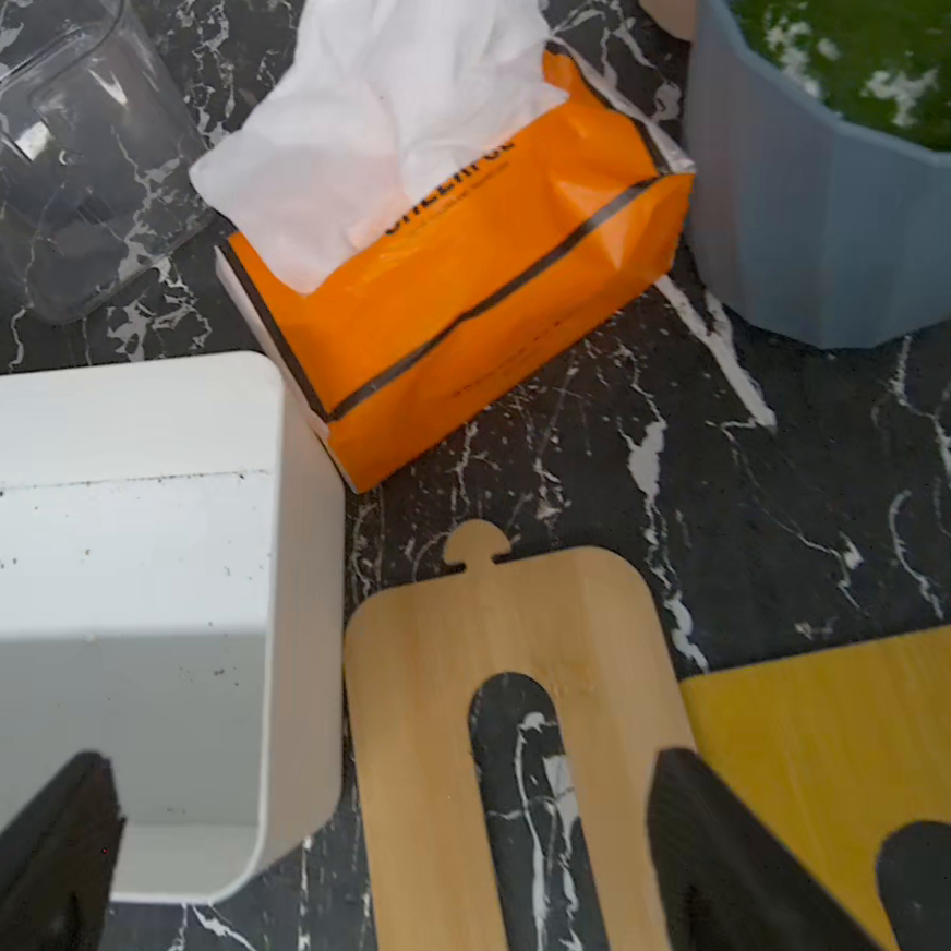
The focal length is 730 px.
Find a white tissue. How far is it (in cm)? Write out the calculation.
Location: (411, 83)
Edges: (302, 12), (512, 134)
Apparent size = √((512 − 302)² + (134 − 12)²) = 243 px
Actual size ≈ 7.9 cm
Distance = focal length × actual size ÷ apparent size = 730 × 7.9 ÷ 243 = 23.7 cm
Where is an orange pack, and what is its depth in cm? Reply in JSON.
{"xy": [542, 238], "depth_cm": 24.3}
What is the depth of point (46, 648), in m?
0.295
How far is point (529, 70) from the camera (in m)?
0.243
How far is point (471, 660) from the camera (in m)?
0.261
